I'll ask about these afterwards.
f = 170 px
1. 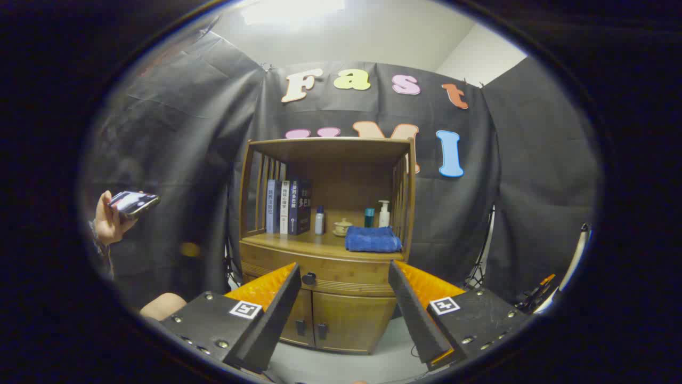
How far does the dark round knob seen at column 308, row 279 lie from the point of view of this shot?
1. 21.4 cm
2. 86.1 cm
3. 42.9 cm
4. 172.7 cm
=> 3
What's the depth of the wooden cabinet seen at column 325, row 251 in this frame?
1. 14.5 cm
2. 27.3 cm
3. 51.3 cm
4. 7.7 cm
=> 3
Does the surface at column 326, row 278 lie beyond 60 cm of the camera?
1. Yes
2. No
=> 2
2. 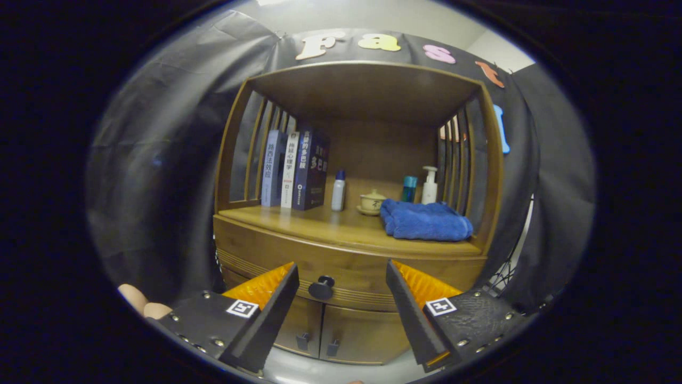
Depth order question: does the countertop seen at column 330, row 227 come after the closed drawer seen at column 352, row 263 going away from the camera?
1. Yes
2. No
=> 1
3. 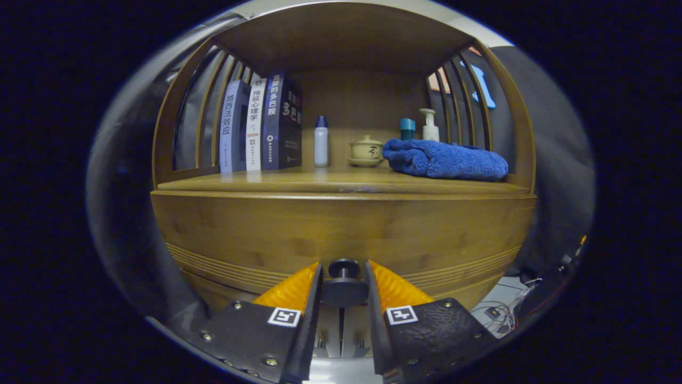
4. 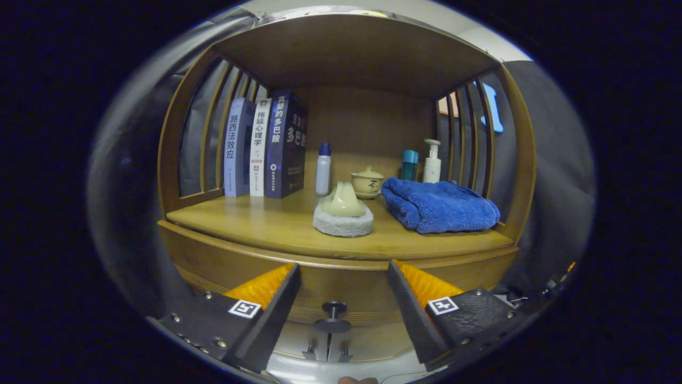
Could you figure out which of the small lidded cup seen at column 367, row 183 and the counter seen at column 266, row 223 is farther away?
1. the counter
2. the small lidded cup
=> 2
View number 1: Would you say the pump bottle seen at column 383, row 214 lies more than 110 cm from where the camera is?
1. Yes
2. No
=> 2
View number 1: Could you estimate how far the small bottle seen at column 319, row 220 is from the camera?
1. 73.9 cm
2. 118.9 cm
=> 1
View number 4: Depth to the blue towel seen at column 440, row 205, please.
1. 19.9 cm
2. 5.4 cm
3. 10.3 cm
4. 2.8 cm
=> 1
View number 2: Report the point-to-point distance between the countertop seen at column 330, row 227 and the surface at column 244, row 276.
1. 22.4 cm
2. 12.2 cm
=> 1
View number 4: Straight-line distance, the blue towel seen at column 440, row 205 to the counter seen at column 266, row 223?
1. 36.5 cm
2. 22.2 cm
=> 2
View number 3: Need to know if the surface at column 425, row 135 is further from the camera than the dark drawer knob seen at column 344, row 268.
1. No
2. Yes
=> 2
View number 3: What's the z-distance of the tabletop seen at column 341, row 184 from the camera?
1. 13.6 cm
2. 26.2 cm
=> 1
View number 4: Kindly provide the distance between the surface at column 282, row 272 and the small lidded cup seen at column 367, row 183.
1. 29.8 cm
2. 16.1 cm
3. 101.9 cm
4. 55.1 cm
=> 1
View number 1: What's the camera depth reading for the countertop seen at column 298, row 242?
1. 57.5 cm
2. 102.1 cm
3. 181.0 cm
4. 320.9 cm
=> 1
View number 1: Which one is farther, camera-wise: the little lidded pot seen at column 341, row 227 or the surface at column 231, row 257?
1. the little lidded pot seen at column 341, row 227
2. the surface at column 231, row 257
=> 2
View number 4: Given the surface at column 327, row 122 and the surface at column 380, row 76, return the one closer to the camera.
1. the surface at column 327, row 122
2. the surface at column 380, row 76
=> 2
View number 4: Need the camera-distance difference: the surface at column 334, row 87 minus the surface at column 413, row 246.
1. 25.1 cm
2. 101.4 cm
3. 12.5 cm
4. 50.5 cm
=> 1
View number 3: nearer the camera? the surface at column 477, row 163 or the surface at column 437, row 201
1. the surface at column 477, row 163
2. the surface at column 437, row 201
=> 2
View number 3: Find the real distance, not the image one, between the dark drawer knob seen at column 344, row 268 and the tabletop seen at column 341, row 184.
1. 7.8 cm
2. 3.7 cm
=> 1
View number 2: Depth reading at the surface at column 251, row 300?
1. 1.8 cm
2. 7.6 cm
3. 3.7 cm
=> 2
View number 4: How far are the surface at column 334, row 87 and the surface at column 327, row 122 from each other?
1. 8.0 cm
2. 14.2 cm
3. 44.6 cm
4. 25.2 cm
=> 2
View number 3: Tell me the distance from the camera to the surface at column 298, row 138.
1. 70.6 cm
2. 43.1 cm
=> 2
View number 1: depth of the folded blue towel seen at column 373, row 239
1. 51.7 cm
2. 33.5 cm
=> 1
